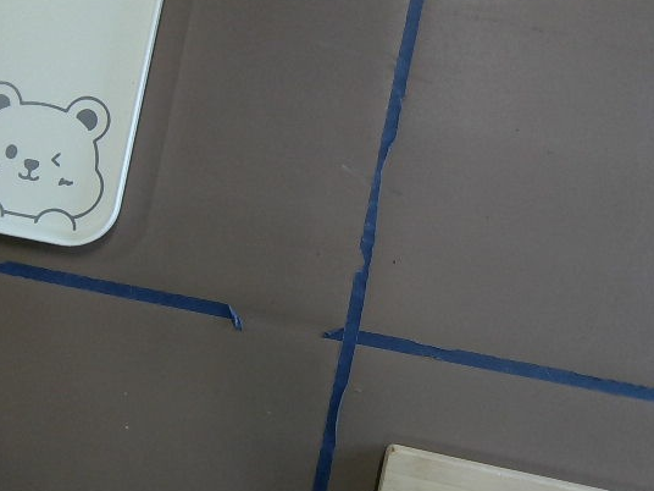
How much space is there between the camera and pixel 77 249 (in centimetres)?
41.2

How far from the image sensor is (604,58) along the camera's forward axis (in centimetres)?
41.2

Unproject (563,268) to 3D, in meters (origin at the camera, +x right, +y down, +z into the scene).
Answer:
(0.169, 0.016, 0.403)

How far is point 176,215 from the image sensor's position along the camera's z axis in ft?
1.352

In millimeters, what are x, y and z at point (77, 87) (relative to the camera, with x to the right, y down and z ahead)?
(-186, -118, 420)

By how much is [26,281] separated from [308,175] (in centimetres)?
22.0

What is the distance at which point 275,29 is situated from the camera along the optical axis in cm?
42.0

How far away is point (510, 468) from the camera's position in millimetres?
395

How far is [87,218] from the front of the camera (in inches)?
16.24

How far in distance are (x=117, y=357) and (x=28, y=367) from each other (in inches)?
2.58

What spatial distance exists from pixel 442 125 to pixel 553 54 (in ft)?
0.319

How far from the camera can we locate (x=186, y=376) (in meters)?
0.405

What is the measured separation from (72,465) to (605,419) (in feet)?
1.243

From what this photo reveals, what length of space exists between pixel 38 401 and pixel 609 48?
1.601 feet

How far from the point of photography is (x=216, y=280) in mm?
408

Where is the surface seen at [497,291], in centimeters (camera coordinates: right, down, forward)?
(12.2, 3.3, 40.3)

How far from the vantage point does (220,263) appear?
409 mm

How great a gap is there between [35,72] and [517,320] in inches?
15.70
